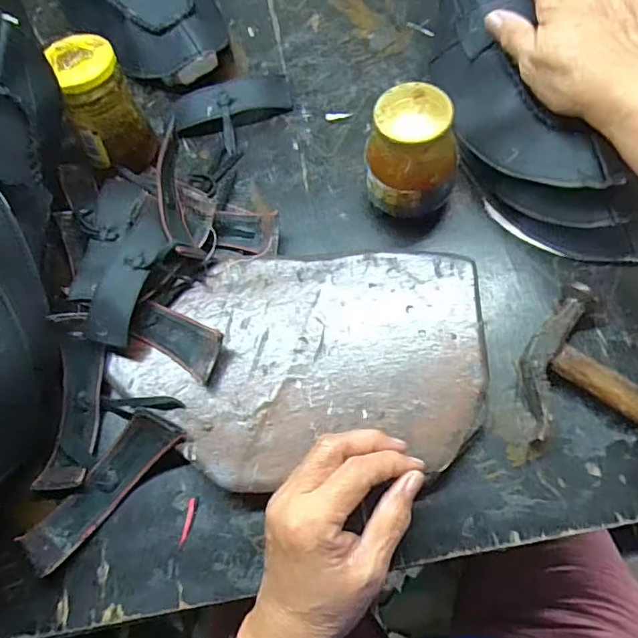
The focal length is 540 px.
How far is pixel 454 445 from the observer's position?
1.153ft

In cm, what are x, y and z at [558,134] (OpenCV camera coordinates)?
(16.9, -13.0, 37.8)

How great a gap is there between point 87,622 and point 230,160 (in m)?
0.37

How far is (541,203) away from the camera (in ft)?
1.32

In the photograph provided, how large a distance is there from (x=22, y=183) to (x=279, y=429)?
24.1cm

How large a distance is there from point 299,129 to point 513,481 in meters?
0.34

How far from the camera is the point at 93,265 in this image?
407 millimetres

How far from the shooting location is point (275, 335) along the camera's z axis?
38.9cm

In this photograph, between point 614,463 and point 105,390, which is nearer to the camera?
point 614,463

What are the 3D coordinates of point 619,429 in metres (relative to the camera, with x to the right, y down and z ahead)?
(0.203, 0.074, 0.361)

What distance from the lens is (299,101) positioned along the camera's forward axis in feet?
1.64

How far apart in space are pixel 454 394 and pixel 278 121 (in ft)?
0.97

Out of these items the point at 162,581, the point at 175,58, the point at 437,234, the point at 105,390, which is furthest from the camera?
the point at 175,58

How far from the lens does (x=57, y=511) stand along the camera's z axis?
0.38m

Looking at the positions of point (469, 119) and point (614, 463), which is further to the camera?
point (469, 119)

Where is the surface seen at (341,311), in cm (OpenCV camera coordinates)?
(1.6, -0.6, 39.4)

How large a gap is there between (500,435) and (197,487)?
0.21 m

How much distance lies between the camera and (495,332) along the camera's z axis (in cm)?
39.7

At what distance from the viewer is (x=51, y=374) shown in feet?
1.25

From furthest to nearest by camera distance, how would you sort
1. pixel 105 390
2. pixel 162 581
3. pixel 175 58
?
pixel 175 58 → pixel 105 390 → pixel 162 581

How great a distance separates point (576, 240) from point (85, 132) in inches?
15.53

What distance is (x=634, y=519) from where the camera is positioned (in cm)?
33.8
